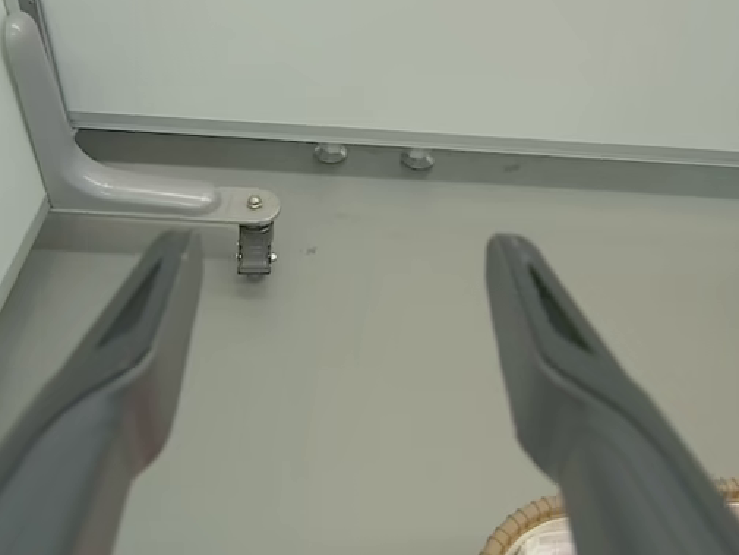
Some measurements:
Is the spot at pixel x=329, y=204 further back in the scene than the spot at pixel x=694, y=24?

yes

For this photo, is the spot at pixel x=447, y=396 or the spot at pixel x=505, y=103 closer to the camera?

The spot at pixel x=447, y=396 is closer to the camera.

Checking: how far is the spot at pixel x=409, y=482 from my camera right now?

Depth: 0.529 m.

Work out how far the spot at pixel x=694, y=24 is from the spot at pixel x=329, y=204.

It's about 0.367 m.

what depth is the spot at pixel x=366, y=76 at

Somewhere near 0.639 m.

Taking depth into account, what's the distance between the spot at pixel x=406, y=374 and the spot at pixel x=409, y=482?

Around 0.093 m, point to point.

What depth would a depth sensor at the camera report for the spot at pixel x=406, y=374?

Looks like 0.592 m.

